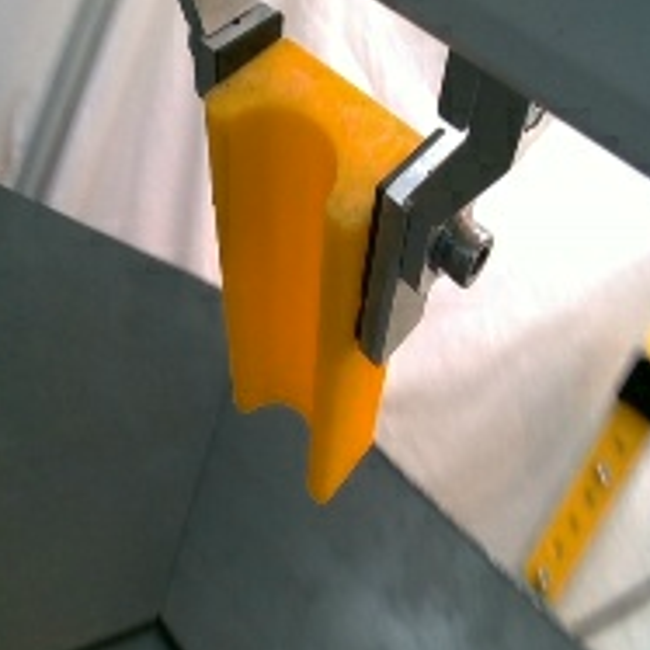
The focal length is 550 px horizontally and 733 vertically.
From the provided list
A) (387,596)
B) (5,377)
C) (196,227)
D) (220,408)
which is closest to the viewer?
(5,377)

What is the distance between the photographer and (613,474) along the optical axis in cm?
44.8

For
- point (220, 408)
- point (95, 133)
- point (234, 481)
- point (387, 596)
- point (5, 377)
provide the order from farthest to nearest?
point (95, 133) > point (220, 408) > point (234, 481) > point (387, 596) > point (5, 377)

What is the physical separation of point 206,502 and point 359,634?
138mm

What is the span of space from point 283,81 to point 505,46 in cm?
6.9

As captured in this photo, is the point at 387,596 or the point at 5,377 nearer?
the point at 5,377

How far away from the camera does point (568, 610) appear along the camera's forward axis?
484mm

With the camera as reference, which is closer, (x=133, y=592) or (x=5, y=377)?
(x=5, y=377)

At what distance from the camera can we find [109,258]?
1.225ft

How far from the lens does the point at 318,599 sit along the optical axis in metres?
0.39

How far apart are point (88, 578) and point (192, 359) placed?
163 mm

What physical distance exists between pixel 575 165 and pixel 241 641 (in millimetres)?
425

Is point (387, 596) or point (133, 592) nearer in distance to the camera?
point (133, 592)

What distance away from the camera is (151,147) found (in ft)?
2.23

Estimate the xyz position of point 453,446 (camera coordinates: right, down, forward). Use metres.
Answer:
(0.121, 0.087, 0.523)

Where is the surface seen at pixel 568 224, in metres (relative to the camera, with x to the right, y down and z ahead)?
(0.219, -0.068, 0.517)

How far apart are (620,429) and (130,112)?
0.62 m

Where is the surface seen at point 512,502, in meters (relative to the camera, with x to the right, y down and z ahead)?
(0.168, 0.120, 0.500)

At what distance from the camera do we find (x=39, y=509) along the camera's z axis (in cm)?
29.3

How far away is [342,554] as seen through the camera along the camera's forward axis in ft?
1.34

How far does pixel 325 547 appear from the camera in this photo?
41.0 cm

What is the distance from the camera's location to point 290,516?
0.42 metres

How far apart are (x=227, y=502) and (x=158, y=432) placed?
0.234ft
